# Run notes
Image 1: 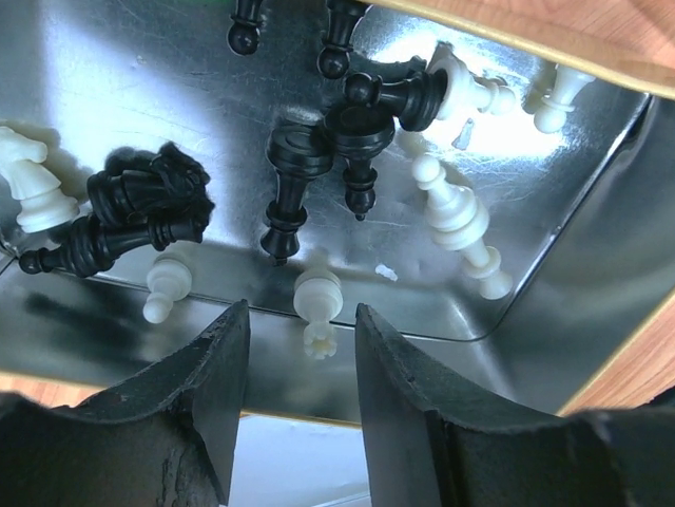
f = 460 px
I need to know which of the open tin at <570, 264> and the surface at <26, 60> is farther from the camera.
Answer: I'd go with the open tin at <570, 264>.
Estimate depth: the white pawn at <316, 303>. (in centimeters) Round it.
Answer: 16 centimeters.
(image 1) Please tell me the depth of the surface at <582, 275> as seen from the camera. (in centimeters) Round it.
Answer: It's about 15 centimeters away.
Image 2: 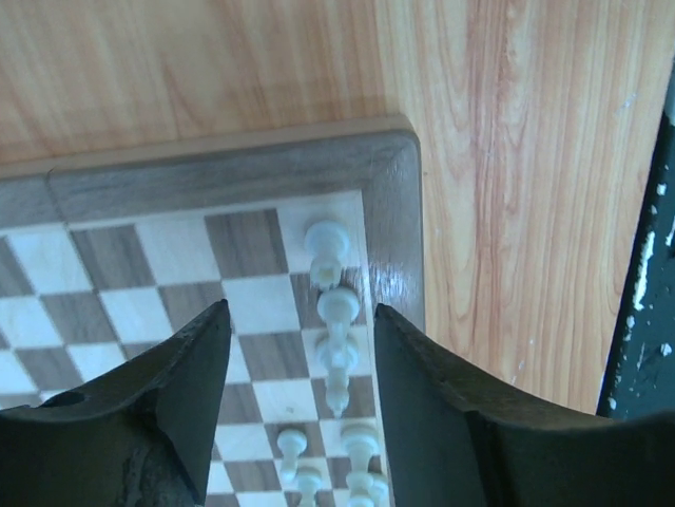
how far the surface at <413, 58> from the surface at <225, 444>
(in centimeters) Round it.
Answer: I get 21 centimeters.
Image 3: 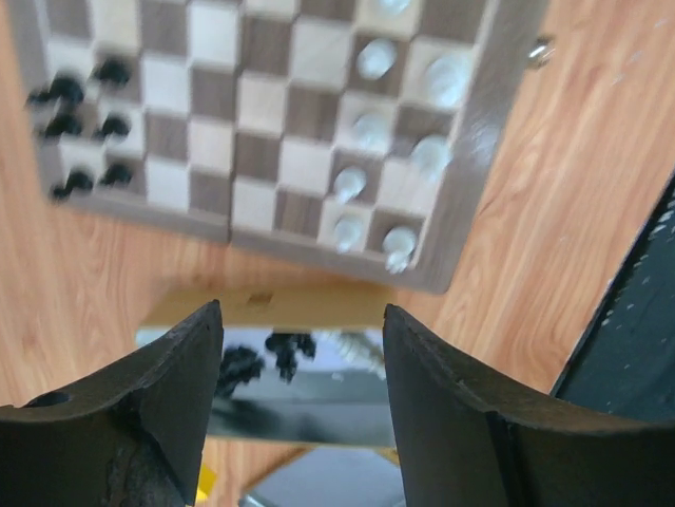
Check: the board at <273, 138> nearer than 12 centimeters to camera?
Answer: No.
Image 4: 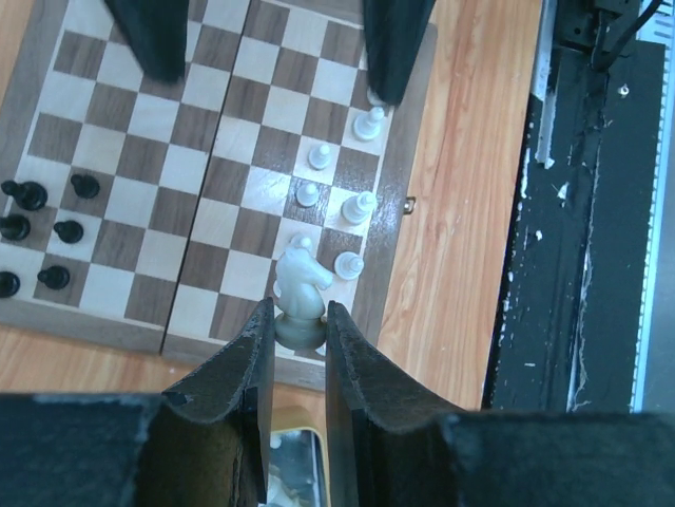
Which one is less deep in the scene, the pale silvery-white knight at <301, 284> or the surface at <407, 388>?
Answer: The closer one is the surface at <407, 388>.
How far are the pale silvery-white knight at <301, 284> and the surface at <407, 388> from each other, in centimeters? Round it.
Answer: That's roughly 6 centimeters.
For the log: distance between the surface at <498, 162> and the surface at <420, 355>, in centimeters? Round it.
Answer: I get 17 centimeters.
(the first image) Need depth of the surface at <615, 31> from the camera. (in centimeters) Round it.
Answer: Depth: 13 centimeters.
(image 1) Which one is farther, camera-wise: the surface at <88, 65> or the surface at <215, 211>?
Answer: the surface at <215, 211>
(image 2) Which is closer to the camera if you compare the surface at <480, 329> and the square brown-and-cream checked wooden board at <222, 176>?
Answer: The nearer one is the square brown-and-cream checked wooden board at <222, 176>.
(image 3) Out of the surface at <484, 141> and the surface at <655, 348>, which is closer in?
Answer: The surface at <484, 141> is the nearer one.
